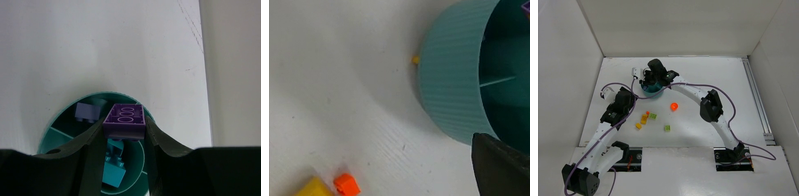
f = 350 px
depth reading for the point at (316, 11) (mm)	282
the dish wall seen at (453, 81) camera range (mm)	275
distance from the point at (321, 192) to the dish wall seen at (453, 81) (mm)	137
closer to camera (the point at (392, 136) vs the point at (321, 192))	point at (321, 192)
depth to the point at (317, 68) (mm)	285
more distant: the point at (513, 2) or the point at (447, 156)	point at (447, 156)
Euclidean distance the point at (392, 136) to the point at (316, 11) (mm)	132
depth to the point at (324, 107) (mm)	290
